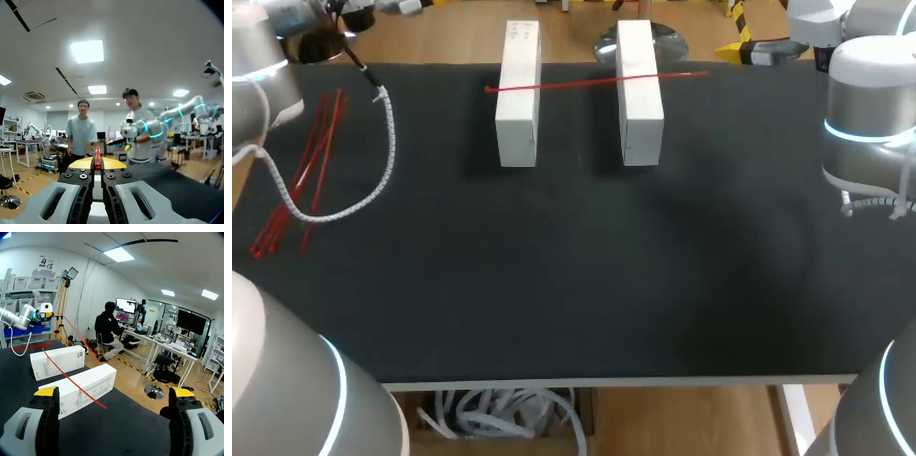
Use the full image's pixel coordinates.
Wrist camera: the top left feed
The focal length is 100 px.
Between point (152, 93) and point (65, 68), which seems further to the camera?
point (152, 93)

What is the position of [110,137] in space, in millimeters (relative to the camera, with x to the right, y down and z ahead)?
(-90, 1239, 4814)

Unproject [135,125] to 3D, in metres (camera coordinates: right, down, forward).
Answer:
(0.169, 0.093, 0.686)

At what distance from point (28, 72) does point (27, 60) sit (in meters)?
0.569

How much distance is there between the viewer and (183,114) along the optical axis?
2.461 ft

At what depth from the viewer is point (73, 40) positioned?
4.329 ft

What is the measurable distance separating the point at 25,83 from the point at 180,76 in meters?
4.971

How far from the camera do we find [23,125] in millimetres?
3391

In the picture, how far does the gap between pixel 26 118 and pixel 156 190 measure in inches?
220.35

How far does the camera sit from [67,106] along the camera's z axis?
464.0cm

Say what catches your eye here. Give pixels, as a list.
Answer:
- thin red tape strand (97,156)

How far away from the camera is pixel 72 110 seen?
529.1 centimetres

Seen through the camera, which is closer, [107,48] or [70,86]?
[107,48]

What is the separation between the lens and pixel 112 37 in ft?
4.578

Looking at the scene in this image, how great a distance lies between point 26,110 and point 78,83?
137.96 inches

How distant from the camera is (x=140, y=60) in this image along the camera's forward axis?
200.7cm

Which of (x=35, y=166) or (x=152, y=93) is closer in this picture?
(x=35, y=166)

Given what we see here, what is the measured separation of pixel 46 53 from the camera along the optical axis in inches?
56.15
